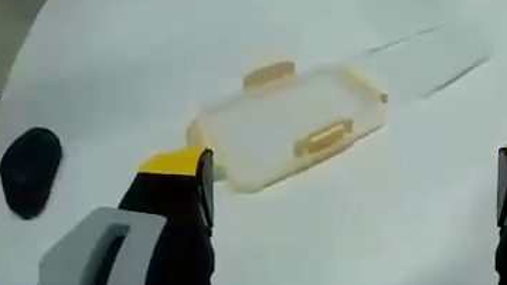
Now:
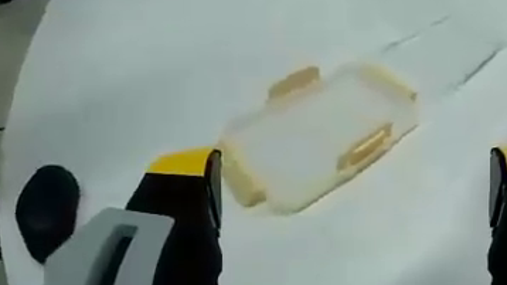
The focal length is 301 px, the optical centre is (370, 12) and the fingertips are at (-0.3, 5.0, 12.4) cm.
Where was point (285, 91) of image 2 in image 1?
[260, 82]
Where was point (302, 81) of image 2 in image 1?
[275, 74]
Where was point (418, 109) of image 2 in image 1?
[387, 111]
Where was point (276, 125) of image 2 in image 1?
[249, 113]
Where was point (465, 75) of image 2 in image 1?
[439, 84]
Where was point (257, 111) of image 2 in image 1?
[232, 98]
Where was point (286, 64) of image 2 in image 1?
[267, 59]
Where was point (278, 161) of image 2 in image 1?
[244, 145]
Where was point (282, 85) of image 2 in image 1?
[256, 75]
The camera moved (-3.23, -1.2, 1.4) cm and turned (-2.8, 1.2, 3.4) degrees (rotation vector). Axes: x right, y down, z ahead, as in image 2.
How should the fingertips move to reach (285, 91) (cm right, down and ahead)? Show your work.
Match in image 1: (260, 82)
Lens distortion: too large to triangulate
Estimated depth ≈ 27.6 cm
Right of the camera ≈ -8.2 cm
Down from the camera ≈ 7.6 cm
Offset = (right, down, depth) - fingertips = (-8.2, 7.6, 27.6) - (-0.3, 5.0, 12.4) = (-7.9, 2.6, 15.2) cm
Would the fingertips close on that exact spot? no
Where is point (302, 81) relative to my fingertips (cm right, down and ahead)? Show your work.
Match in image 1: (275, 74)
Lens distortion: small
With the camera's turn undone = (275, 74) rotated by (2.8, -1.2, -3.4) degrees = (272, 65)
Disparity in x = 272 - 302 = -30 px
Pixels from centre = 272 - 370 = -98 px
Depth = (focal length × move right - pixels from centre × move ahead) / disparity = (301 × (-3.23) - (-98) × 1.4) / (-30) = (-972.23 - (-137.2)) / (-30) = -835.03 / (-30) = 27.8 cm
Right of the camera ≈ -6.5 cm
Down from the camera ≈ 6.6 cm
Offset = (right, down, depth) - fingertips = (-6.5, 6.6, 27.8) - (-0.3, 5.0, 12.4) = (-6.2, 1.6, 15.4) cm
Would the fingertips close on that exact spot? no
